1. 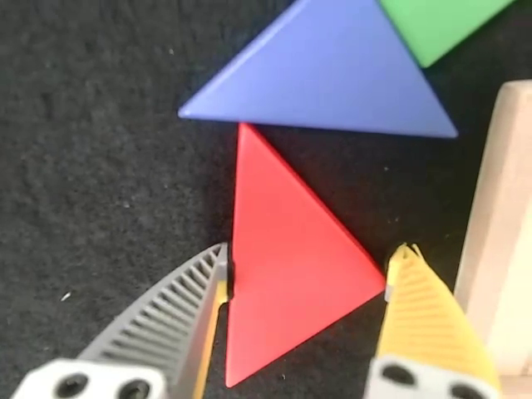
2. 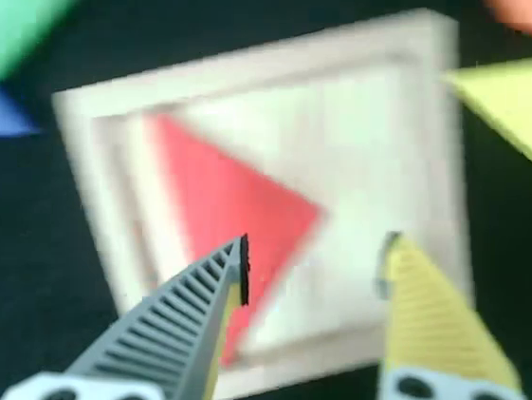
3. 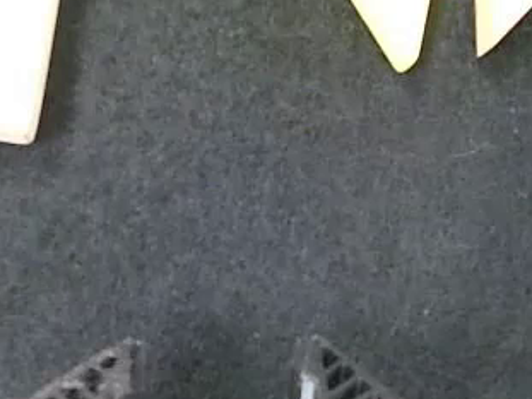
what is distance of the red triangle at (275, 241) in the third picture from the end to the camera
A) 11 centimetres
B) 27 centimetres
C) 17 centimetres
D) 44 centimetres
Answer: A
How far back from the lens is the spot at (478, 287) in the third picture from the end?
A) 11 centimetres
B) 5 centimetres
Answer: A
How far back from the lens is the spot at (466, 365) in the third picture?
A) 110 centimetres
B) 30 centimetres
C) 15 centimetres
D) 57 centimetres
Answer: C
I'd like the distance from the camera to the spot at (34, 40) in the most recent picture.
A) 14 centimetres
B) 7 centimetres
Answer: A
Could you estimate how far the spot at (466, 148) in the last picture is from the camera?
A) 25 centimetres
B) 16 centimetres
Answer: B
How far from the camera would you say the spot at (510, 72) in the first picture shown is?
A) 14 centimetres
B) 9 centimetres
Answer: B
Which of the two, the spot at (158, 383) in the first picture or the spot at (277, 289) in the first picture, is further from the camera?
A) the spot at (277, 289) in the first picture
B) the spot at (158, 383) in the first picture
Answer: A
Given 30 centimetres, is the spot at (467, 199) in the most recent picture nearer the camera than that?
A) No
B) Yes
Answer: B
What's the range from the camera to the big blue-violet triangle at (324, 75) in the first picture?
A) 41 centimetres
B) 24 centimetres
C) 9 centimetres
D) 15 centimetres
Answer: C
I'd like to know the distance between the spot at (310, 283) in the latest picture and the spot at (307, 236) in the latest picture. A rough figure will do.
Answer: 1 centimetre.
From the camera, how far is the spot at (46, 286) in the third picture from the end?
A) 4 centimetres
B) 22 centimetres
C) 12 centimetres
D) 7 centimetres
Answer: C
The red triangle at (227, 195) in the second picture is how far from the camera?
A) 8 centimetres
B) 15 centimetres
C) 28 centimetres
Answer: B
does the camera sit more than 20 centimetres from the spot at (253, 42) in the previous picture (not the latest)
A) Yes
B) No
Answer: B
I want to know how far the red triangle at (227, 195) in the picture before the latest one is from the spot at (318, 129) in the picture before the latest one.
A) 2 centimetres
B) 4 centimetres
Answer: B
